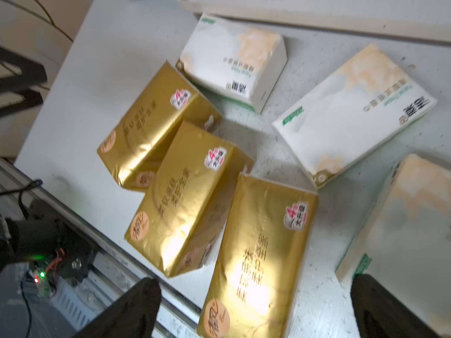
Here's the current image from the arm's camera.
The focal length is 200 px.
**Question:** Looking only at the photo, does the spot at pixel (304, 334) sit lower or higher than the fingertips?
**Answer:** In the photo, the spot at pixel (304, 334) appears lower than the fingertips.

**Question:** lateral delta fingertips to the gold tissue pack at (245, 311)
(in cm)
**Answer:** About 0.6 cm to the left, I think.

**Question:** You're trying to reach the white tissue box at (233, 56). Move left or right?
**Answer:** Left, that's it.

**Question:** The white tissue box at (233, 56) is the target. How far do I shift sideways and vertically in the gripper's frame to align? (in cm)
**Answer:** Shift 2.6 cm to the left and 10.1 cm up.

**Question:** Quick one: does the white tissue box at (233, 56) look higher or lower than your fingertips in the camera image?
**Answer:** The white tissue box at (233, 56) is higher in the camera image.

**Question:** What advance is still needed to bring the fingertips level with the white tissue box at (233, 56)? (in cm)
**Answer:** 24.2 cm more.

